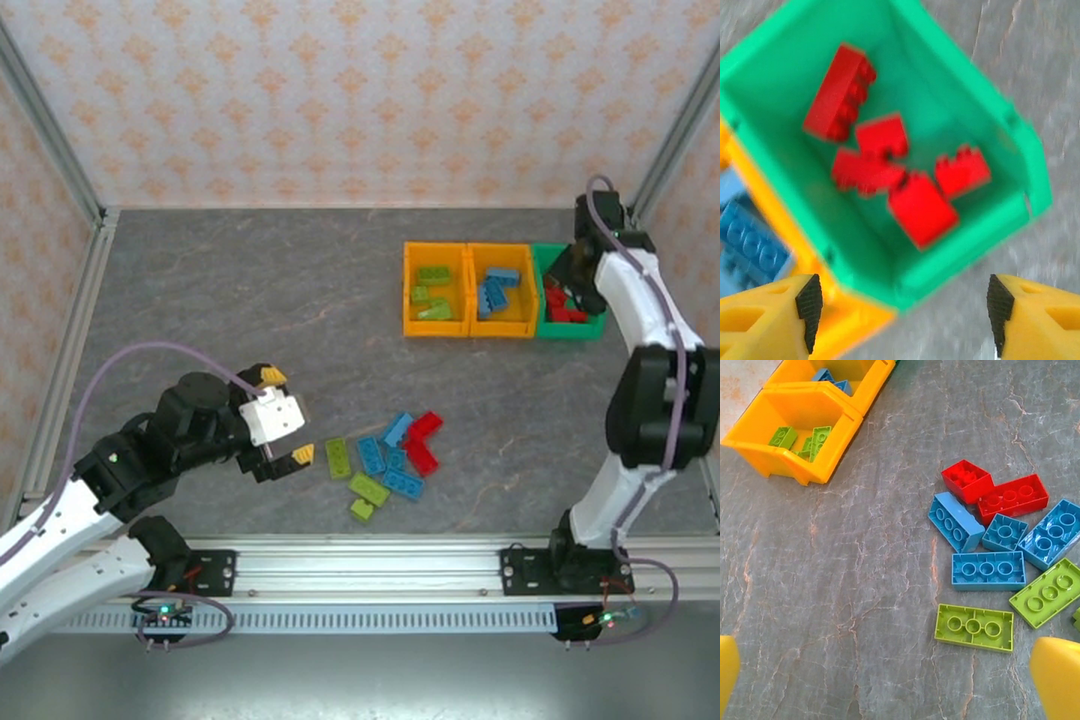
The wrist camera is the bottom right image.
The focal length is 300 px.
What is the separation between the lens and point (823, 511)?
0.40 m

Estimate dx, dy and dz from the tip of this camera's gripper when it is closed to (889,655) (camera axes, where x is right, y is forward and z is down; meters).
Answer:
(-0.006, 0.195, 0.079)

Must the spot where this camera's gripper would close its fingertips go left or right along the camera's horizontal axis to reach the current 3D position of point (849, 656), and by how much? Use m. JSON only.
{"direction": "left", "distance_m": 0.047}

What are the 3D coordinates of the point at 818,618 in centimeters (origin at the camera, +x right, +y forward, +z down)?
(-9.4, 33.0, 9.0)

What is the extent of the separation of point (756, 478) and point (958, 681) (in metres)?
0.44

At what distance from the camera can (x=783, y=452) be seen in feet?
1.20

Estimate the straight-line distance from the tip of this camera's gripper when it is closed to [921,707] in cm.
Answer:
20.3

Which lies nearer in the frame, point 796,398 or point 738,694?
point 738,694

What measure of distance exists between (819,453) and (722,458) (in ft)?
0.96

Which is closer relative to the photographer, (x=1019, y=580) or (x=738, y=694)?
(x=1019, y=580)

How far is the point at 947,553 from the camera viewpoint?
32.1 cm

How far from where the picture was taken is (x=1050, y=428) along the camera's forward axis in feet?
1.17

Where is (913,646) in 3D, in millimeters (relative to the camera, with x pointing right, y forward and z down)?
(12, 286, 103)

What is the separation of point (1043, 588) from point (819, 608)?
23.3 cm

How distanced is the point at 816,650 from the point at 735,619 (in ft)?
0.44

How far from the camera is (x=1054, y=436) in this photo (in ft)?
1.15

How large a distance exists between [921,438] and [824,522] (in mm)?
177

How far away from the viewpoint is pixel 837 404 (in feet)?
1.36

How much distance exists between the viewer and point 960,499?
34.1 centimetres

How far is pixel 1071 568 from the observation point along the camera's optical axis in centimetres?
26.8

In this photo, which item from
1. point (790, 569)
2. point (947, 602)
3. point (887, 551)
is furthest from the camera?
point (790, 569)

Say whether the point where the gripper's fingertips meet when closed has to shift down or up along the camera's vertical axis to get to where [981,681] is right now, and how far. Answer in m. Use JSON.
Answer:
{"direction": "down", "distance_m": 0.086}

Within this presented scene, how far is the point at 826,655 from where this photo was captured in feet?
1.01

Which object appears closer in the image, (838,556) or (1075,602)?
(1075,602)

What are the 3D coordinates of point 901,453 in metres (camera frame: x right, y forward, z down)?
(0.001, 0.411, -0.120)

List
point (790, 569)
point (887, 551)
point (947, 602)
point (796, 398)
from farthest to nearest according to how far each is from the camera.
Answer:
1. point (796, 398)
2. point (790, 569)
3. point (887, 551)
4. point (947, 602)

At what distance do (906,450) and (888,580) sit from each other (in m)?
0.19
